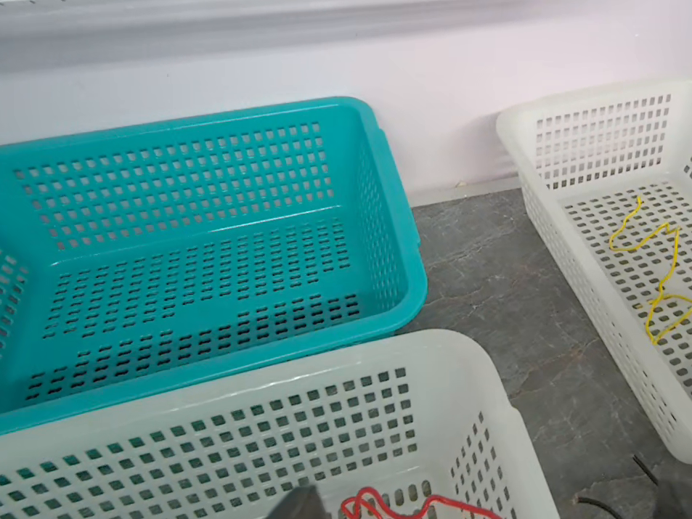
quick q: the surface at <513, 87> farther from cam than the surface at <585, 459>? Answer: Yep.
The surface at <668, 414> closer than 20 centimetres to the lens? Answer: Nope.
Which lies at the greater depth: the surface at <382, 337> or the surface at <421, 115>? Answer: The surface at <421, 115>.
How far is the surface at <513, 87> to the surface at <382, 337>? Answer: 31.7 centimetres.
